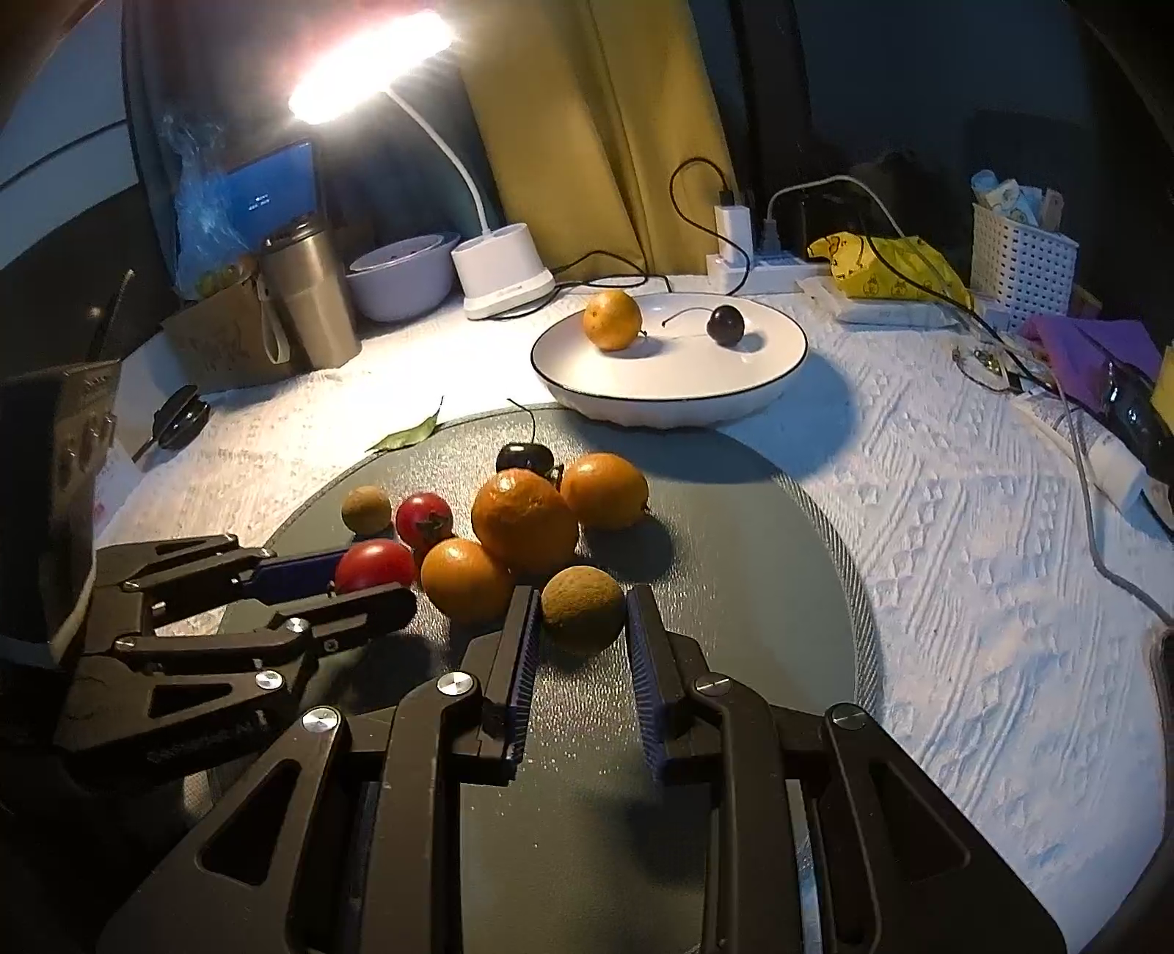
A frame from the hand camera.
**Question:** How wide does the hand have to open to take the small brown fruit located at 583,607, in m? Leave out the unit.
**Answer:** 0.023

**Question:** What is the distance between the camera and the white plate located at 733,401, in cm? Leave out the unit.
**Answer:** 20.9

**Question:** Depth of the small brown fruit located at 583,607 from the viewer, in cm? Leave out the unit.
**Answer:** 11.2

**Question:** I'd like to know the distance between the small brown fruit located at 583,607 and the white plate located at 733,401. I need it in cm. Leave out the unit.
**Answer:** 14.1

